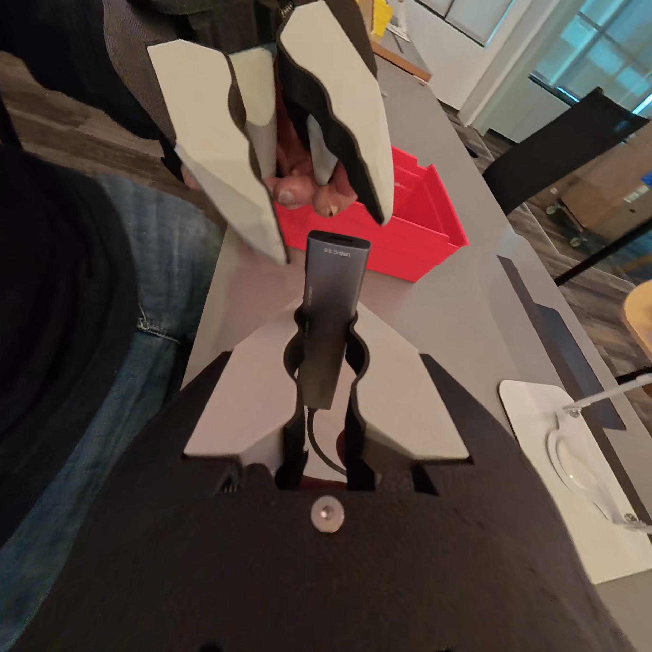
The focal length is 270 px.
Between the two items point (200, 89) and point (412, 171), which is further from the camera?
point (412, 171)

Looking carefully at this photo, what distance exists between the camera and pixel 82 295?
0.234 meters

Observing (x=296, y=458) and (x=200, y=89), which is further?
(x=296, y=458)

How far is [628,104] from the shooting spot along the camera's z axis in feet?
14.085

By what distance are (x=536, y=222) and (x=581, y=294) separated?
3.488 ft

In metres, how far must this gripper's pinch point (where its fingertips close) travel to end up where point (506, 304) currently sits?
0.523

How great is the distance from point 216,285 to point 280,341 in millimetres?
244

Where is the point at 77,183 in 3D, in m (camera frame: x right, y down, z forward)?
(-0.267, -0.153, 0.294)

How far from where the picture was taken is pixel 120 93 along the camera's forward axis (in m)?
0.193

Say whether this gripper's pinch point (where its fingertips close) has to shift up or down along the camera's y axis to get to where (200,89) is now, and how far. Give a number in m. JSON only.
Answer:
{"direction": "up", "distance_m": 0.072}

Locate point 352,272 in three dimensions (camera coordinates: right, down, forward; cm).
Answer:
(1.0, -1.9, 9.7)

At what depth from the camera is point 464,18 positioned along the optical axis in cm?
363.1

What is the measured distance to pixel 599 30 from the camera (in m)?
3.614

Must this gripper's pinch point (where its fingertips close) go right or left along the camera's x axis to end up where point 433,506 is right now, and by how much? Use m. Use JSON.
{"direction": "right", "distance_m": 0.020}

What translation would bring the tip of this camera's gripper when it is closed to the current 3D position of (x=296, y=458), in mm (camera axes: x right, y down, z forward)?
(-26, 132, 90)

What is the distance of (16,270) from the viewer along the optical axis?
0.188 metres

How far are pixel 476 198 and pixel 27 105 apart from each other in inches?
77.89

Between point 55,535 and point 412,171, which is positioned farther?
point 412,171

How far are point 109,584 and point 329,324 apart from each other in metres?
0.088

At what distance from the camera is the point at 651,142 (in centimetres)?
258.4

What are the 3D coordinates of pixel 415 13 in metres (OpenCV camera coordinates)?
(1.152, -4.044, 3.535)

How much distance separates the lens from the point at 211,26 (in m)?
0.110

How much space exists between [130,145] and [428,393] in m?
1.875

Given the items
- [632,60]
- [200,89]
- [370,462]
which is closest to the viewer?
[370,462]

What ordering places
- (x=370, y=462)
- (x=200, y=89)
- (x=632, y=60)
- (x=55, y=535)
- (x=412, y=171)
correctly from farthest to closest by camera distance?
(x=632, y=60), (x=412, y=171), (x=55, y=535), (x=200, y=89), (x=370, y=462)

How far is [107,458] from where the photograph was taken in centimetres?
22.9

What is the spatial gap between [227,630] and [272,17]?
186 millimetres
